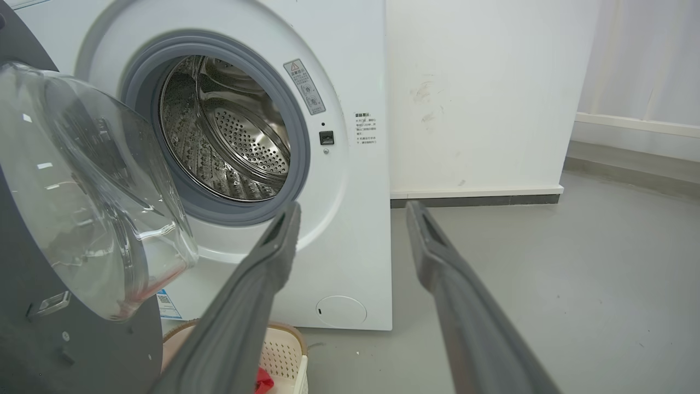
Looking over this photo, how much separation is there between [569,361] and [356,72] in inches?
28.12

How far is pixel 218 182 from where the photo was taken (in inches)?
30.69

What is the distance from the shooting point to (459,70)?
0.884 meters

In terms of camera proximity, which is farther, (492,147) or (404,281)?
(492,147)

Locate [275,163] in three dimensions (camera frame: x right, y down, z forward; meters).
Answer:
(-0.235, -0.106, 0.889)

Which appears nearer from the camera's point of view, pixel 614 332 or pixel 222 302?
pixel 222 302

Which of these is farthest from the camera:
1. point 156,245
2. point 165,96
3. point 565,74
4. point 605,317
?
point 565,74

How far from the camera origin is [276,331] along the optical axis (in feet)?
1.718

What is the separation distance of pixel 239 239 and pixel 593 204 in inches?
50.41

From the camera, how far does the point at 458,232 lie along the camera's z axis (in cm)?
96.6

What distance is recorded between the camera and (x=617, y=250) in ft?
2.622

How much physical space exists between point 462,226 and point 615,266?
44.1 centimetres

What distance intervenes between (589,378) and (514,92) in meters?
0.819

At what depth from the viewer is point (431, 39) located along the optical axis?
33.49 inches

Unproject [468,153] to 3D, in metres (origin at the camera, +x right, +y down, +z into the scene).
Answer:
(0.454, -0.157, 1.004)

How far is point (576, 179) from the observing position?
1.209 meters

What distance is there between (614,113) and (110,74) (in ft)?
6.088

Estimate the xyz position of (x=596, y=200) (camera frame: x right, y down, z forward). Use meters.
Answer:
(1.004, 0.018, 1.047)

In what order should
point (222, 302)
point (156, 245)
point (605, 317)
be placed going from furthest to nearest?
point (605, 317)
point (156, 245)
point (222, 302)

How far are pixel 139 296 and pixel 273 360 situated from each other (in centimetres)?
39.0

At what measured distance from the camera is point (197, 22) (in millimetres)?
376

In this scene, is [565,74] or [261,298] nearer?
[261,298]

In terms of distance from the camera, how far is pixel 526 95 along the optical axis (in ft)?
2.940
